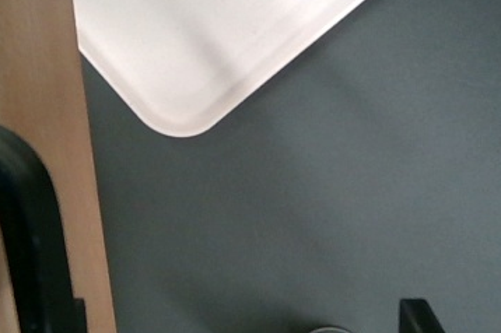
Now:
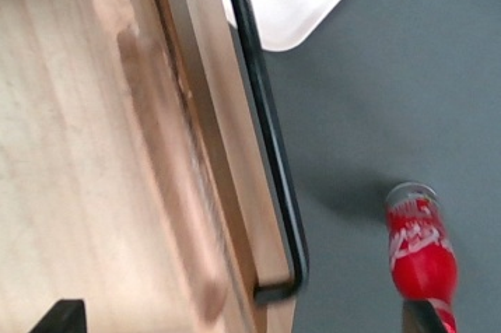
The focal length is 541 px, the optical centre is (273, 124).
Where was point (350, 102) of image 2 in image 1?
[267, 214]
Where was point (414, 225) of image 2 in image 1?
out of view
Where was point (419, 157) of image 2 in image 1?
[348, 297]
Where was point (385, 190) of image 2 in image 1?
out of view
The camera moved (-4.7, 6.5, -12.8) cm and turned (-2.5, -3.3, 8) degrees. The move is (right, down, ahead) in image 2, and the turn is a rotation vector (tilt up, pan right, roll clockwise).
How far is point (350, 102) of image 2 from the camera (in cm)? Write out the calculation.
Same point in image 1: (267, 214)
Lens distortion: small
With the camera's turn undone = (267, 214) rotated by (2.5, 3.3, -8) degrees = (309, 188)
Disparity in y = 188 − 102 = 86 px
Pixels from centre = 188 − 124 = 64 px
Depth = (focal length × move down − pixels from centre × move ahead) ÷ disparity = (541 × 6.5 − 64 × (-12.8)) ÷ 86 = (3516.5 − (-819.2)) ÷ 86 = 4335.7 ÷ 86 = 50.4 cm
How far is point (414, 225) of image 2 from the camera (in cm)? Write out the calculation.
Same point in image 1: out of view, so can't triangulate
Depth ≈ 44.9 cm
